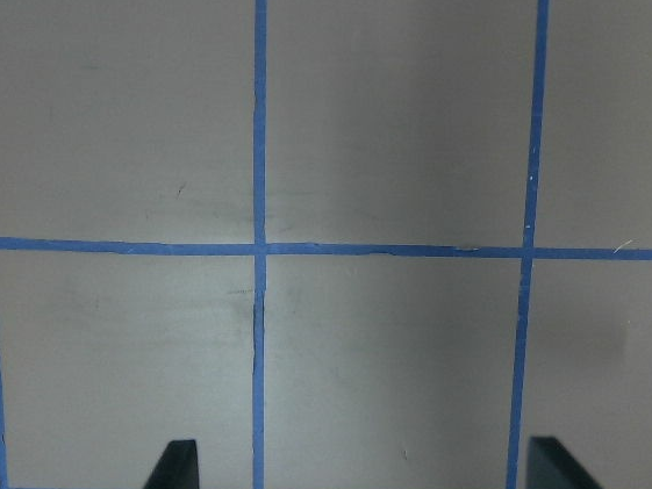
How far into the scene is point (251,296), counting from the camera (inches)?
roughly 19.1in

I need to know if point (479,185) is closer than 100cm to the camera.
yes

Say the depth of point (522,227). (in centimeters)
roughly 48.6cm

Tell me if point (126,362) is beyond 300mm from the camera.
yes

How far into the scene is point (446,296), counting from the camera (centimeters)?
roughly 49.1cm

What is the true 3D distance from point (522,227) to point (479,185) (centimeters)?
roughly 5.5cm

